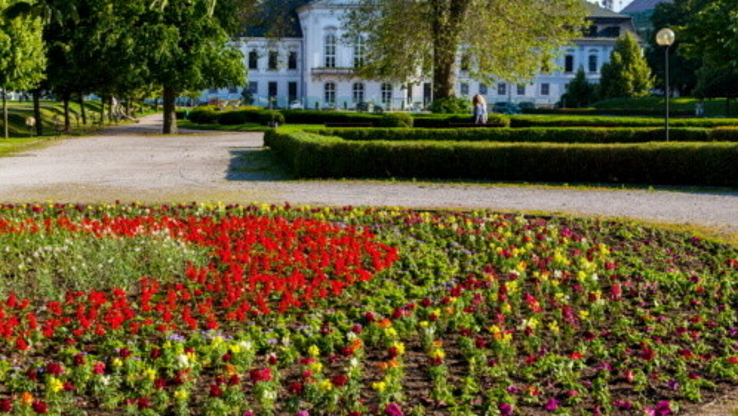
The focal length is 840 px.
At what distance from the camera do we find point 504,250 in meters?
7.38

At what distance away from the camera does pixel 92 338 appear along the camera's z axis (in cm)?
501

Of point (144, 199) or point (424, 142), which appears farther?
point (424, 142)

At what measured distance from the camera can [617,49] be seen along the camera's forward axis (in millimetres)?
62635

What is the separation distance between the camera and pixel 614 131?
19061 mm

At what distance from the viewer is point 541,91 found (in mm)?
76109

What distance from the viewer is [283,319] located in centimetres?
534

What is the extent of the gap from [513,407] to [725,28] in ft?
128

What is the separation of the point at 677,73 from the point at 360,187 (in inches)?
2285

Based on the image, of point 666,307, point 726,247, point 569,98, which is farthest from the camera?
point 569,98

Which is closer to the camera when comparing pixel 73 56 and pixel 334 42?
pixel 73 56

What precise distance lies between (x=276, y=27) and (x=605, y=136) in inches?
463

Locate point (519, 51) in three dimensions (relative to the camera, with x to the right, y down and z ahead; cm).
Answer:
(449, -470, 2533)

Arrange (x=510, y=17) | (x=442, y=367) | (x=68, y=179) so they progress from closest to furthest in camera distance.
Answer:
(x=442, y=367)
(x=68, y=179)
(x=510, y=17)

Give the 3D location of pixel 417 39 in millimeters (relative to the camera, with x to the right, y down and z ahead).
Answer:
(1407, -4951, 24664)

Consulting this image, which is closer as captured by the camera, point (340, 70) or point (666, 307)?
point (666, 307)

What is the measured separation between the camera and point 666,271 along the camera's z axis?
23.6 ft

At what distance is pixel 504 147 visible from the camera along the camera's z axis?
15.1 meters

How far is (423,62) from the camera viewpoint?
26.7m

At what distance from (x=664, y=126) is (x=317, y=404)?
1674 centimetres

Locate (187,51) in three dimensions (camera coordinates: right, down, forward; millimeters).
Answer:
(-6725, -5821, 30813)

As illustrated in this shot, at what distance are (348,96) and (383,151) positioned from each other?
57.0 meters

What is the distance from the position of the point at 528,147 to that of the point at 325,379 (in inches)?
445
